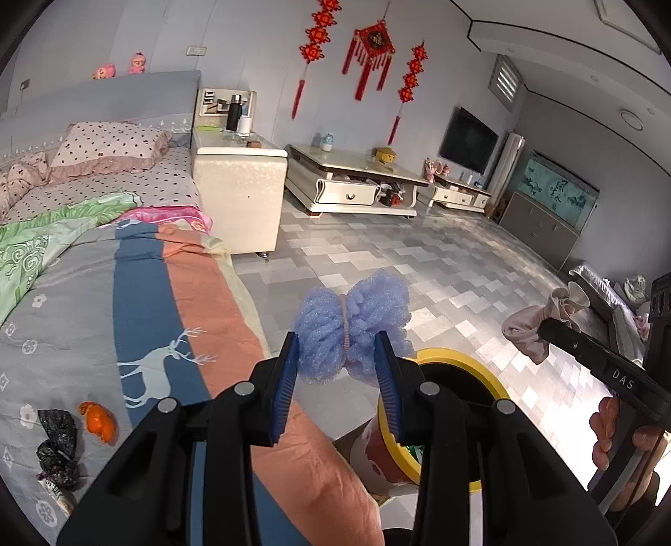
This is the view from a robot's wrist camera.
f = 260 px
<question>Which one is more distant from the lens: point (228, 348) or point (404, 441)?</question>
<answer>Point (228, 348).</answer>
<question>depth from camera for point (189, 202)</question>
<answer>About 0.8 m.</answer>
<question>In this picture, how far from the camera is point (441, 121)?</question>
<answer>About 2.9 m.</answer>
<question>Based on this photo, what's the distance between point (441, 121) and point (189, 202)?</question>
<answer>About 3.4 m.</answer>
